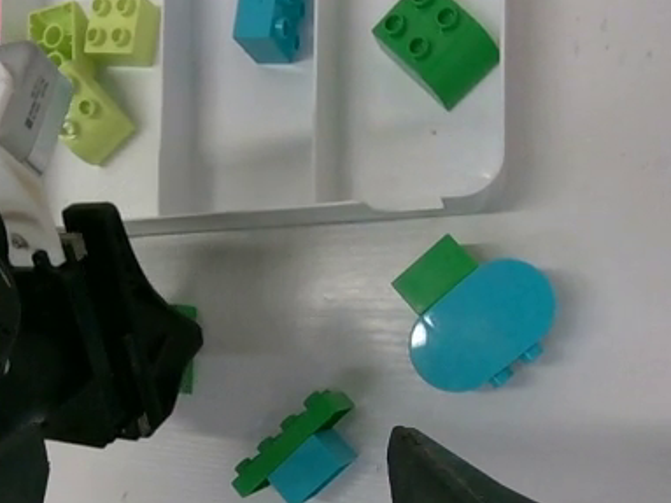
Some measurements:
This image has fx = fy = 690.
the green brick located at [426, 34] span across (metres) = 0.033
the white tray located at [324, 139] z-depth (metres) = 0.323
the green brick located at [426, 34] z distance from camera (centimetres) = 29.8
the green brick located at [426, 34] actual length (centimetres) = 5.1
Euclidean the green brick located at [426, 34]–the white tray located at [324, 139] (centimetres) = 6.2
